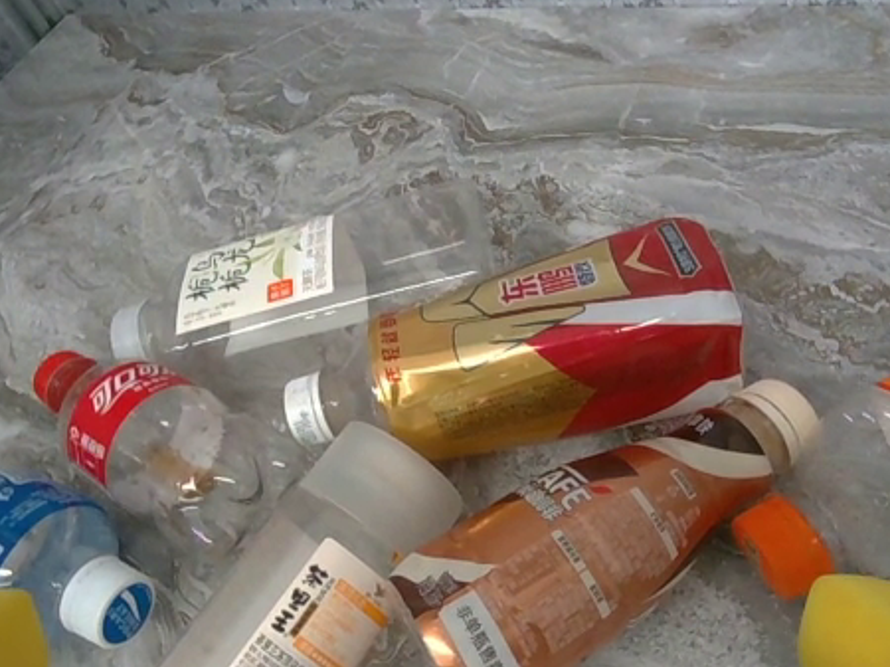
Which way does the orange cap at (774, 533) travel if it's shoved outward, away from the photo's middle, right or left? right
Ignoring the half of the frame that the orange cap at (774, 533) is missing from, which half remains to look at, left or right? right
